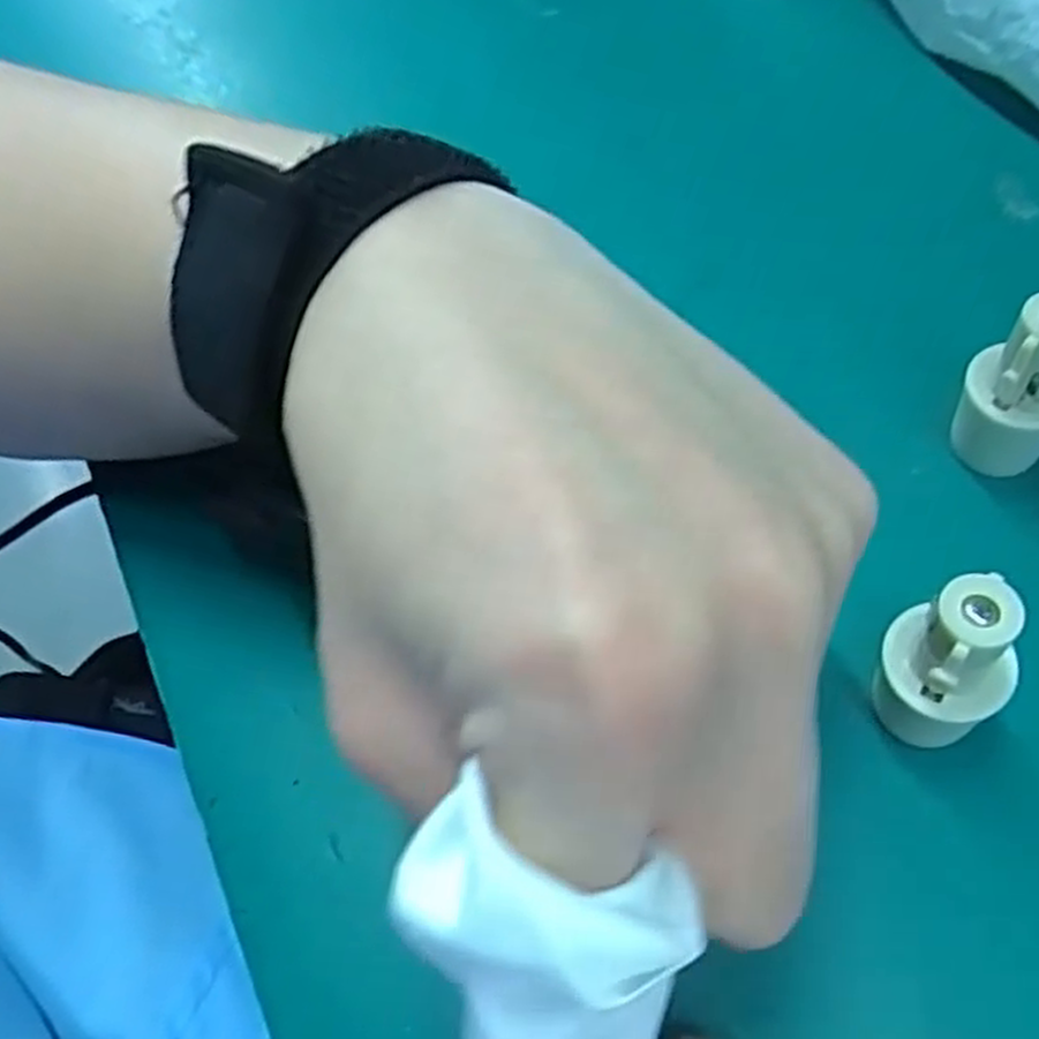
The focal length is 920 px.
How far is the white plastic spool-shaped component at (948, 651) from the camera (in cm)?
17.1
